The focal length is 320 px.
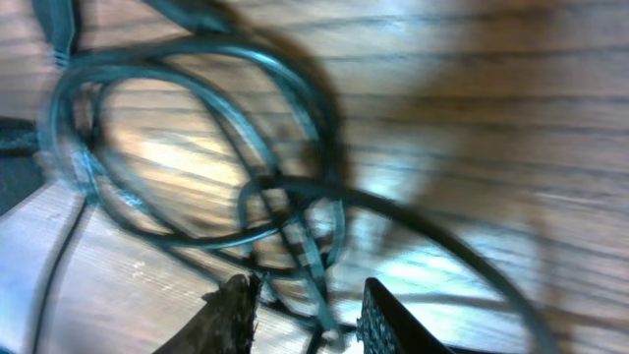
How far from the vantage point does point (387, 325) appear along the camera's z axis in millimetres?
65

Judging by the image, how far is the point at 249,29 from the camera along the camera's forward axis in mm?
82

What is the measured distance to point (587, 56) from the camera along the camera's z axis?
60 millimetres

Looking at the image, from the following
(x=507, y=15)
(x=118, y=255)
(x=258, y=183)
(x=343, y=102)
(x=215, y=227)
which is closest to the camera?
(x=507, y=15)

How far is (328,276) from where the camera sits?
120mm

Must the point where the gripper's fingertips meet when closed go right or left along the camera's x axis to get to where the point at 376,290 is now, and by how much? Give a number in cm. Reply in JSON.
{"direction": "right", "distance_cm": 1.7}

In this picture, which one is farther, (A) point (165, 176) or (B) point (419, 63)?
(A) point (165, 176)

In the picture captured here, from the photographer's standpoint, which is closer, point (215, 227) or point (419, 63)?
point (419, 63)

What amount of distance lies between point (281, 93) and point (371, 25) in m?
0.030

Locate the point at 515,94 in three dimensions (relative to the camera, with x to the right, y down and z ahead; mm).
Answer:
(43, -17, 67)

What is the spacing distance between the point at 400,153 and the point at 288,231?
0.050m

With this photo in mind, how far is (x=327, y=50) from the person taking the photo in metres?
0.078

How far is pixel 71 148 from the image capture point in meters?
0.138

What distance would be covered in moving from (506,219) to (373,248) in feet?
0.130

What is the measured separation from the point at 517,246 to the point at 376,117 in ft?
0.169

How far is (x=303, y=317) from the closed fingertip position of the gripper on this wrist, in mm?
54

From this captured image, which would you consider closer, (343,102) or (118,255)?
(343,102)

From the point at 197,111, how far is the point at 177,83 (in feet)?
0.034

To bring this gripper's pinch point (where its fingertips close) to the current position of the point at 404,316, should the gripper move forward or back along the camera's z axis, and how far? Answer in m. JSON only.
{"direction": "back", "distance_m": 0.027}

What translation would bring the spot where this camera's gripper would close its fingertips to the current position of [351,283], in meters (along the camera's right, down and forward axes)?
(0.015, 0.005, 0.023)

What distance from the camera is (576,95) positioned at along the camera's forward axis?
6.3cm

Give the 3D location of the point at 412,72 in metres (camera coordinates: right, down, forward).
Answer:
(0.023, -0.024, 0.073)

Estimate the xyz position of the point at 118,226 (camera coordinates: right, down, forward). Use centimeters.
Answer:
(-9.9, 2.6, 16.2)

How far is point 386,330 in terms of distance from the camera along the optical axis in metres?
0.067

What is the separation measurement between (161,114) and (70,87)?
0.040 meters

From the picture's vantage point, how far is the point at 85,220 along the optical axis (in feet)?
0.565

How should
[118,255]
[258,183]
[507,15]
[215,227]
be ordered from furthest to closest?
[118,255], [215,227], [258,183], [507,15]
